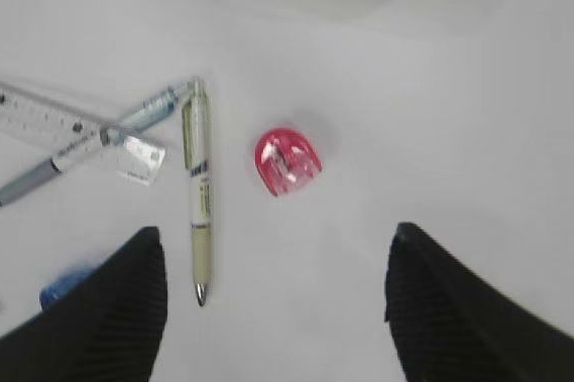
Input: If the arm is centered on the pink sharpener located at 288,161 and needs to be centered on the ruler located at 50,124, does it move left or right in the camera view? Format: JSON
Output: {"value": "left"}
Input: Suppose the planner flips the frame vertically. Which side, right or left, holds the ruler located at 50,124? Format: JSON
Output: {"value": "left"}
